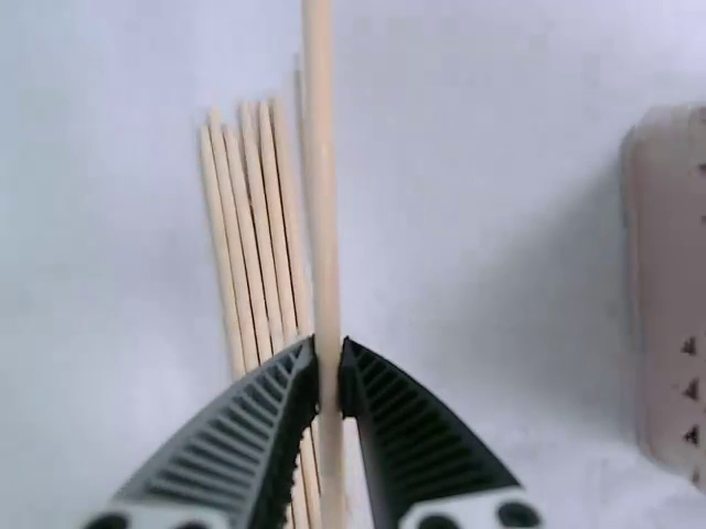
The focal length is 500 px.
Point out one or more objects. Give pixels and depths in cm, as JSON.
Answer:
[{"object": "counter", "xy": [496, 165], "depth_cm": 21.3}]

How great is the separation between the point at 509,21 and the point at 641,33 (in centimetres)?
5.3

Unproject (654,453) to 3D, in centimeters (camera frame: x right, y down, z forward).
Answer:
(12.8, 7.9, 20.6)

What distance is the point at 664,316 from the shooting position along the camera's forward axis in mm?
193

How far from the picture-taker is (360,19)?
0.690 ft

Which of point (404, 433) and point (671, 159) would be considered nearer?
point (404, 433)

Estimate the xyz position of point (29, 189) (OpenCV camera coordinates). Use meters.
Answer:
(-0.147, -0.034, 0.235)

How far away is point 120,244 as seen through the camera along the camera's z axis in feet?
0.756

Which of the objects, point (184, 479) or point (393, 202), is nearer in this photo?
point (184, 479)

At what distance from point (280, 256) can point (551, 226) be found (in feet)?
0.384

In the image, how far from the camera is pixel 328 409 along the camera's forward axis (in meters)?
0.133

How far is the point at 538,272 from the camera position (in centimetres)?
21.6

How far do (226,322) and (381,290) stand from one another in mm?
72

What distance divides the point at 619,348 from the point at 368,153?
13.6cm

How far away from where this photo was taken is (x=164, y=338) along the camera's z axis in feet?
0.760

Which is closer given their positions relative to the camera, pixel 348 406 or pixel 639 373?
pixel 348 406

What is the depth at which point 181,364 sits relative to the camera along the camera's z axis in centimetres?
23.2

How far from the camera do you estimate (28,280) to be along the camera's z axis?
0.238 m
